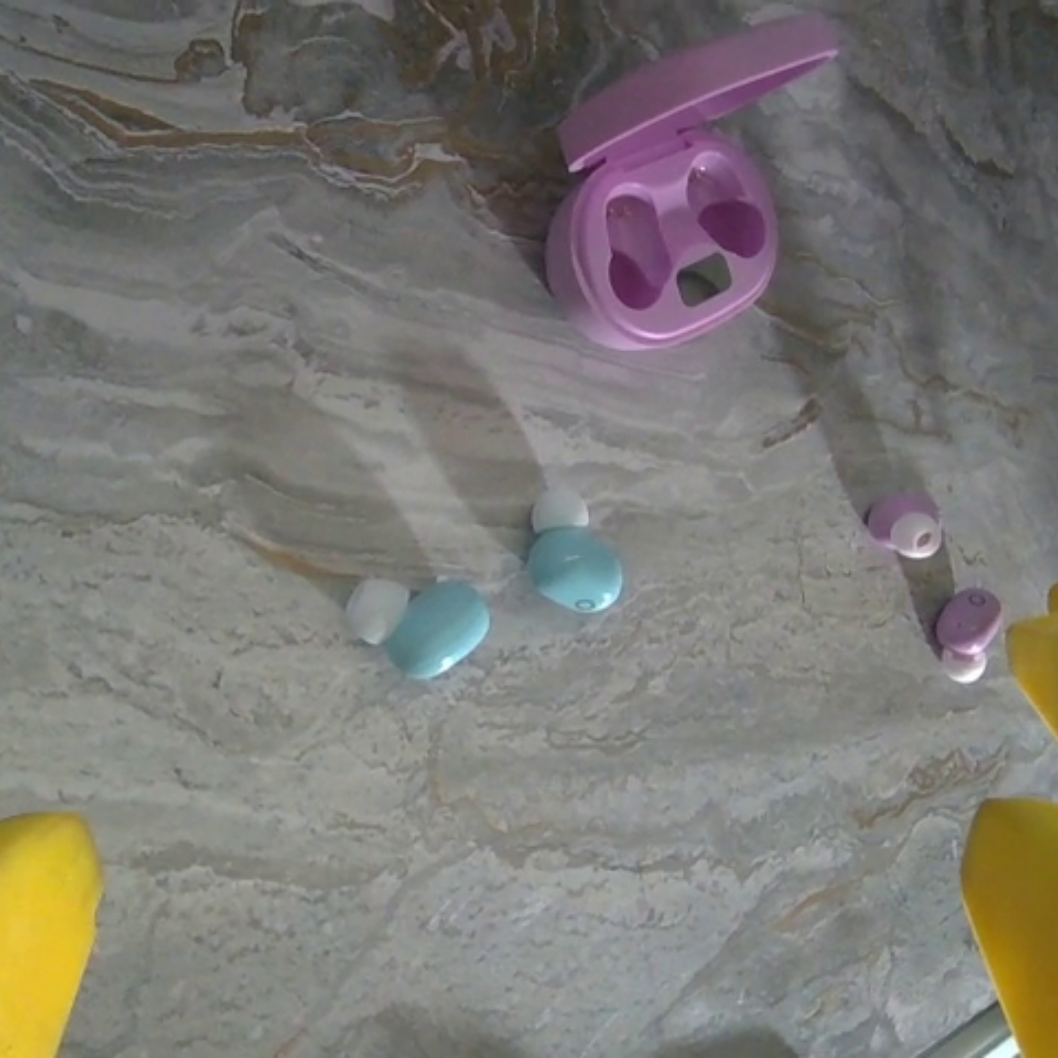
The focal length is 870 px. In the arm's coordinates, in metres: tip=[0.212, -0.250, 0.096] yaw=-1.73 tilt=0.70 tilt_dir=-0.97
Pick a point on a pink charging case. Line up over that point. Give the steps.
Pink charging case: pixel (668, 221)
Where the gripper would land: (297, 719)
Error right in the picture ≈ 0.074 m
Error up in the picture ≈ 0.102 m
Picture right, in the arm's axes = (cos(yaw), sin(yaw)) = (cos(-1.73), sin(-1.73)) = (-0.159, -0.987)
Picture up, in the arm's axes = (-sin(yaw), cos(yaw)) = (0.987, -0.159)
Move = error right × picture right + error up × picture up = 0.074 × (-0.159, -0.987) + 0.102 × (0.987, -0.159) = (0.089, -0.089) m
Goal = tip + move = (0.212, -0.250) + (0.089, -0.089) = (0.301, -0.339) m
Distance to move = √(0.089² + (-0.089)²) = 0.126 m
Lined up to begin with (within 0.02 m)? 0.126 ≥ 0.02, so no
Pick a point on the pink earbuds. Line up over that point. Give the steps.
Pink earbuds: pixel (970, 629)
Where the gripper would land: (297, 719)
Error right in the picture ≈ 0.195 m
Error up in the picture ≈ 0.008 m
Picture right, in the arm's axes = (cos(yaw), sin(yaw)) = (cos(-1.73), sin(-1.73)) = (-0.159, -0.987)
Picture up, in the arm's axes = (-sin(yaw), cos(yaw)) = (0.987, -0.159)
Move = error right × picture right + error up × picture up = 0.195 × (-0.159, -0.987) + 0.008 × (0.987, -0.159) = (-0.023, -0.194) m
Goal = tip + move = (0.212, -0.250) + (-0.023, -0.194) = (0.189, -0.444) m
Distance to move = √((-0.023)² + (-0.194)²) = 0.195 m
Lined up to begin with (within 0.02 m)? 0.195 ≥ 0.02, so no
